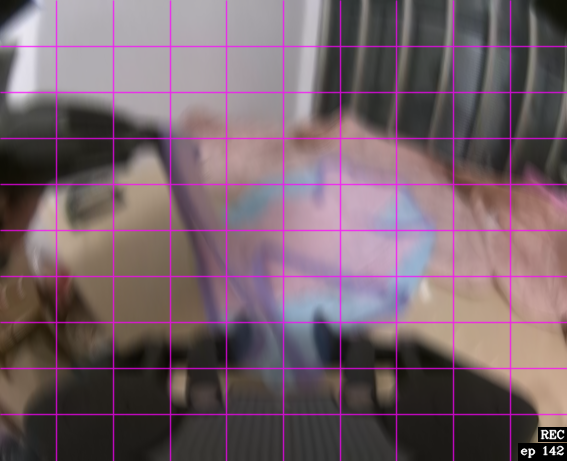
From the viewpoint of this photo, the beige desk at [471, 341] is 21.8 cm away.
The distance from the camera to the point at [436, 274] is 28.8 cm.
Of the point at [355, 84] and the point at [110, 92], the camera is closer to the point at [110, 92].
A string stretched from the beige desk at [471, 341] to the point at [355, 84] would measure 76.9 cm.
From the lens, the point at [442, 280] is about 28.5 cm away.
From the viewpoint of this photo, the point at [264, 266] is 28.6 cm away.
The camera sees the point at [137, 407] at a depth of 4.6 cm.
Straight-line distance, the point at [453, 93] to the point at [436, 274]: 66.5 cm.
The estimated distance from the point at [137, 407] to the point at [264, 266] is 24.1 cm.
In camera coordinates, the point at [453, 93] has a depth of 56.1 cm.
